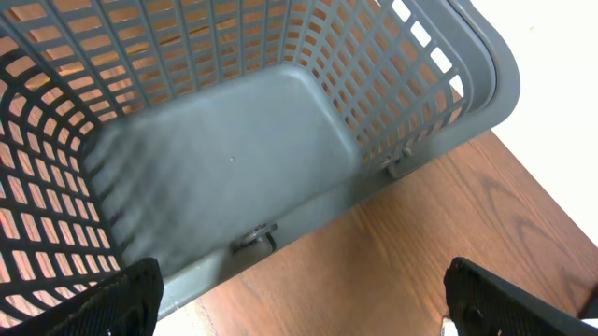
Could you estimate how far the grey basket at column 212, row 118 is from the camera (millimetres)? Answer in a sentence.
The z-distance from the camera to the grey basket is 463 mm.

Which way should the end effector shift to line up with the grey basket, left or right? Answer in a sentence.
Compared with the jaws, the grey basket is off to the left.

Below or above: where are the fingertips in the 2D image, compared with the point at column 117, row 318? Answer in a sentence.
In the 2D image, the fingertips are above the point at column 117, row 318.

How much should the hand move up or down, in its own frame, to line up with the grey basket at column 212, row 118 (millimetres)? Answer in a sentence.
In the gripper frame, the vertical correction needed to align with the grey basket at column 212, row 118 is 62 mm down.

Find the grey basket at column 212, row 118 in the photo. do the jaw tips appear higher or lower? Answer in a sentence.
In the photo, the jaw tips appear lower than the grey basket at column 212, row 118.

